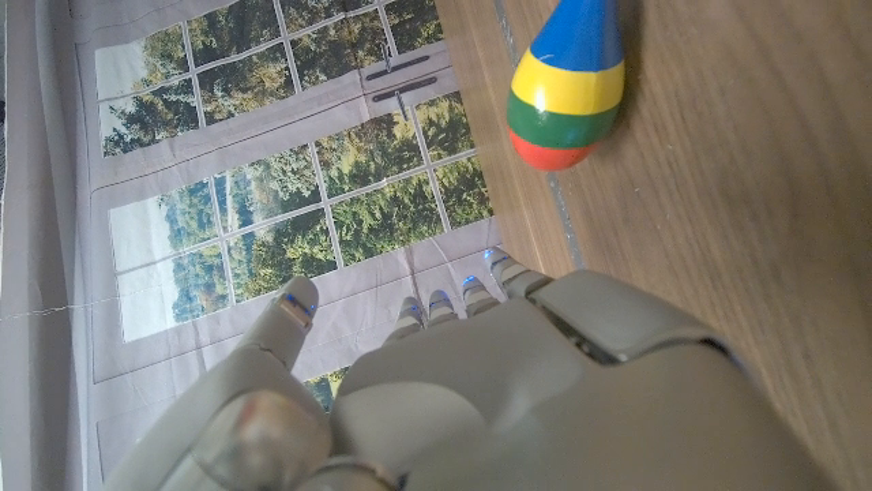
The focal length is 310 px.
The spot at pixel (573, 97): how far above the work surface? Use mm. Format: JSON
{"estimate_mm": 36}
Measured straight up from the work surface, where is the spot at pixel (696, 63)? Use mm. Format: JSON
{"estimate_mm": 0}
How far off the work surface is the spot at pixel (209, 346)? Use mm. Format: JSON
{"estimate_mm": 525}
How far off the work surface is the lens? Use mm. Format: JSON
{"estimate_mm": 118}
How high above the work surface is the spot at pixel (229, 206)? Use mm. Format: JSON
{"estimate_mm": 457}
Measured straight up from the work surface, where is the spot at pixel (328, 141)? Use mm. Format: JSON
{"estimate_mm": 256}
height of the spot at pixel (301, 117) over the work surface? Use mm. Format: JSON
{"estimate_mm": 297}
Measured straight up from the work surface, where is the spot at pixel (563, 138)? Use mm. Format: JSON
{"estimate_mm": 39}
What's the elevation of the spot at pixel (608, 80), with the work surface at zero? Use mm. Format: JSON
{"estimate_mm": 21}
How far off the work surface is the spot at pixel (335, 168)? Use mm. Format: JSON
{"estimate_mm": 254}
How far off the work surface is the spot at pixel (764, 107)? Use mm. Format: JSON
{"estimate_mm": 0}
